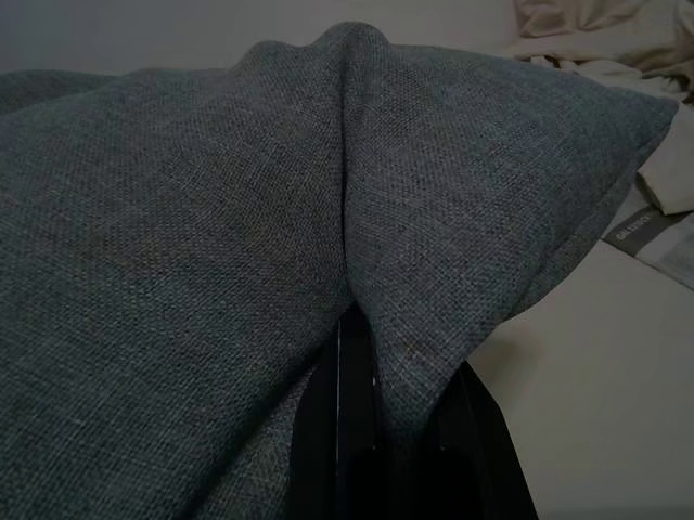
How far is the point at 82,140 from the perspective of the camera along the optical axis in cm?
10.4

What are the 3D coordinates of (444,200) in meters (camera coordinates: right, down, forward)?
(0.019, -0.010, 0.086)

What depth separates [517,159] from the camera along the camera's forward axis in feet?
0.304

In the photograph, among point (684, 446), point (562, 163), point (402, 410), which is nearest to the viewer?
point (402, 410)

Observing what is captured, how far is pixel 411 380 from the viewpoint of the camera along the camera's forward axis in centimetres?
6.9

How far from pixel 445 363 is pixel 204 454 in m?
0.042

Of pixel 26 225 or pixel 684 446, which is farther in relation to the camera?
pixel 684 446

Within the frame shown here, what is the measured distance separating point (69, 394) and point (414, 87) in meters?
0.100

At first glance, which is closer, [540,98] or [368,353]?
[368,353]

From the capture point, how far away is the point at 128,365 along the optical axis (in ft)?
0.242

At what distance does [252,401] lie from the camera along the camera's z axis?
0.257 ft

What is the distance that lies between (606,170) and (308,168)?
7.6 cm

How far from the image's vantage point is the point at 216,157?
3.93 inches

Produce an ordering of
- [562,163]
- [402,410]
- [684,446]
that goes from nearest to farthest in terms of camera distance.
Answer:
[402,410] < [562,163] < [684,446]

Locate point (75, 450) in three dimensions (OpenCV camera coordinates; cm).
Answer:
(-4.1, 3.0, 6.7)

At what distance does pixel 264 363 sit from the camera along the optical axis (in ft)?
0.269

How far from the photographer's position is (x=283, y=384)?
84 mm

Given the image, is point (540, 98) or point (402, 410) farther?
point (540, 98)

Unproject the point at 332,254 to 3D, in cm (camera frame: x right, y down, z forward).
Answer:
(-0.3, 0.0, 10.2)

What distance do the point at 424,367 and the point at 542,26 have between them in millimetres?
969

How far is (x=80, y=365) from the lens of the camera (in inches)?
2.85

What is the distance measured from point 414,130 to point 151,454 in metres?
0.083
